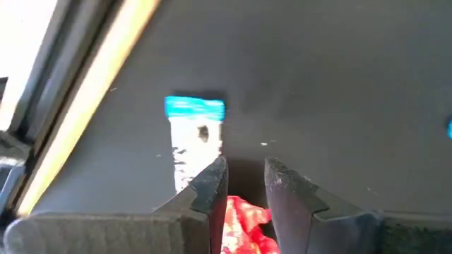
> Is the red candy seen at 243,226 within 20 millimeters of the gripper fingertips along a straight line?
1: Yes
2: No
2: No
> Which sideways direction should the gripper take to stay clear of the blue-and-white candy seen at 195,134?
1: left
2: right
2: right
